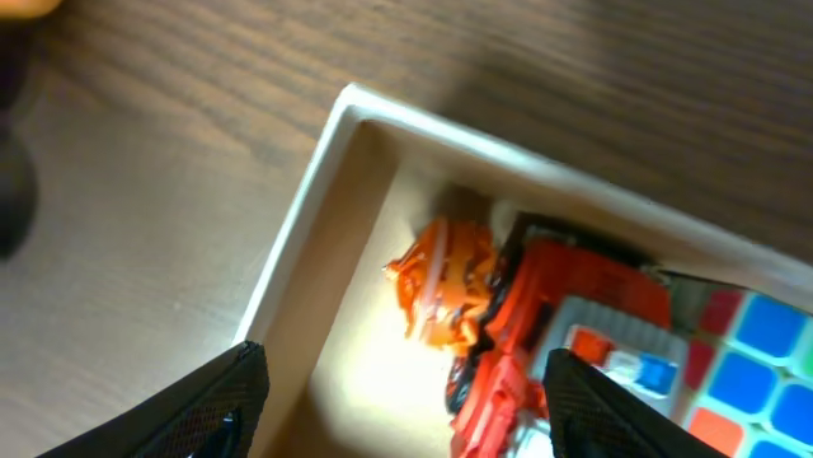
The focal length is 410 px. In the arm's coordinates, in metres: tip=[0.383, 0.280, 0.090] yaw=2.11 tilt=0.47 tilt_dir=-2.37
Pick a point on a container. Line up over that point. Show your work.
Container: pixel (385, 409)
Going straight down, the gripper lands at: (421, 325)
Offset right in the image ≈ -0.019 m
Offset up in the image ≈ -0.048 m
Image right, in the arm's axes = (cos(yaw), sin(yaw)) = (cos(2.11), sin(2.11)) = (-0.513, 0.858)
Image up, in the arm's axes = (-sin(yaw), cos(yaw)) = (-0.858, -0.513)
Move = offset right × image right + offset up × image up = -0.019 × (-0.513, 0.858) + (-0.048) × (-0.858, -0.513) = (0.051, 0.008) m
New position = tip + move = (0.383, 0.280) + (0.051, 0.008) = (0.434, 0.288) m
Distance to move = √(0.051² + 0.008²) = 0.052 m
Lined up already (within 0.02 m)? 0.052 ≥ 0.02, so no
